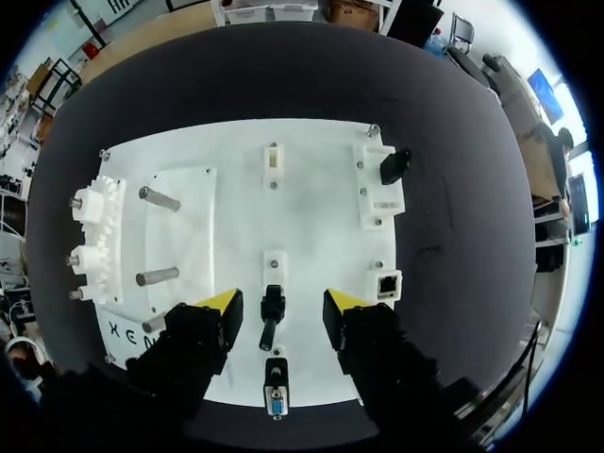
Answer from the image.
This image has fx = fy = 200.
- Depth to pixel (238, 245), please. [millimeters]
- Roughly 138 millimeters from the viewpoint.
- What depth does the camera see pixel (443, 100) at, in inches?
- It's 6.9 inches away.
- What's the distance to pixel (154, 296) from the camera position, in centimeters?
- 12.5 centimeters or so.
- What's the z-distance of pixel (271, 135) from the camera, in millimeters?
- 150 millimeters from the camera.
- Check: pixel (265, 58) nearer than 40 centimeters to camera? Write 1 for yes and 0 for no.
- 1
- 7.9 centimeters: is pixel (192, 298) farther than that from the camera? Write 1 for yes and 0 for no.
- 1
